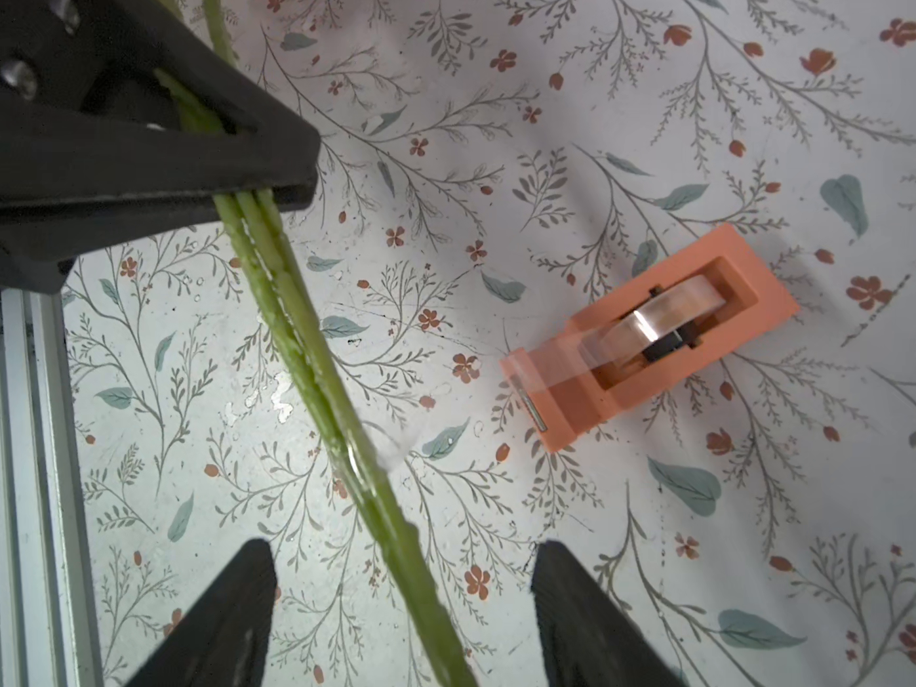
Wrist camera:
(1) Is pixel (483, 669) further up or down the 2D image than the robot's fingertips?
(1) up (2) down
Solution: 2
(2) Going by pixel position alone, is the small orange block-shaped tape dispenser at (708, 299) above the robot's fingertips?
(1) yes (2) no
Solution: 1
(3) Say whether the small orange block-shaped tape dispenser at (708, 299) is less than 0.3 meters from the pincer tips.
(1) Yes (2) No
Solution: 1
